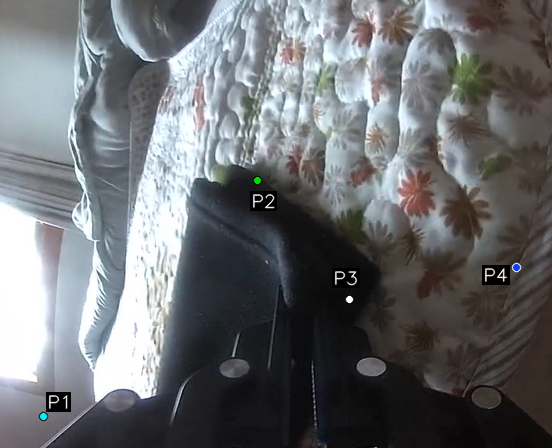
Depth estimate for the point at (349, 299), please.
11.5 cm.
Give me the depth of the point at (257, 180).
18.6 cm.
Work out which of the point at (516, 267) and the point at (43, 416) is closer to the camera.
The point at (516, 267).
